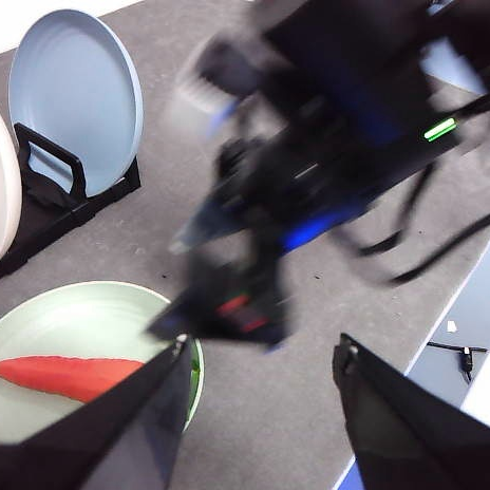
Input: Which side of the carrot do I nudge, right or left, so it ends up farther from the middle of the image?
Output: right
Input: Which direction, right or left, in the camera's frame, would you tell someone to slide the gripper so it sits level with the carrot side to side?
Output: left
